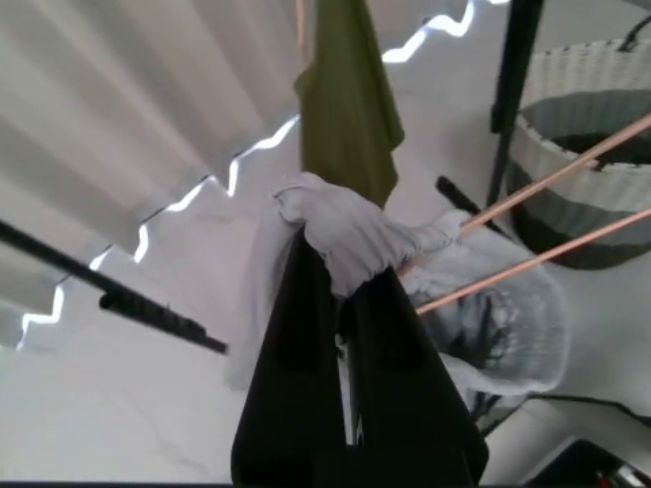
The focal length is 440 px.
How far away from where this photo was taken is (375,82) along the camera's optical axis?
74.0 centimetres

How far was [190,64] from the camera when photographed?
3.805ft

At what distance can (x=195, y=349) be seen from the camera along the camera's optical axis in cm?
137.2

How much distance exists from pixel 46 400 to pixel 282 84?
4.321 ft

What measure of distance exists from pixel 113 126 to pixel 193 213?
18.82 inches

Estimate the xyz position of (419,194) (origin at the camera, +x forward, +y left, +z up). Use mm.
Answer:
(1405, -291, 156)

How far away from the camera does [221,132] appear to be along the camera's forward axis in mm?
1409

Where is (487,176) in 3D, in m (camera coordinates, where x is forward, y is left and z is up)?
(1.369, -0.485, 0.203)

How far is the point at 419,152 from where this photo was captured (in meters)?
1.46

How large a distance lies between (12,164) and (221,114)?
592mm

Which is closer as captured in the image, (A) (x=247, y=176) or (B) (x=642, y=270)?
(B) (x=642, y=270)

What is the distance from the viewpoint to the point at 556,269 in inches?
48.28

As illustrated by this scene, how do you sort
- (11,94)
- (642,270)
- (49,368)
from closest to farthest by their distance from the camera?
(11,94), (642,270), (49,368)

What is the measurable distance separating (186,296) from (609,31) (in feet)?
5.46

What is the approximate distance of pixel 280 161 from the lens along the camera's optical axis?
160.2cm

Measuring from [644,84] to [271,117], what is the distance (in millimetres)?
998

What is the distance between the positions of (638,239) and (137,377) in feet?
4.61

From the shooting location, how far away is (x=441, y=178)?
4.547 ft

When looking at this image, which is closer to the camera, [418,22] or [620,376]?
[620,376]

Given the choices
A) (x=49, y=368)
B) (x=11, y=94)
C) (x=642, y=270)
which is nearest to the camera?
(x=11, y=94)

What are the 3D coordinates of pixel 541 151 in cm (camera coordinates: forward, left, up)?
(88.0, -41.5, 18.0)

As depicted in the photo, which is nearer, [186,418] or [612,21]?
[186,418]

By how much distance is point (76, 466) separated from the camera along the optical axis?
130.1 cm
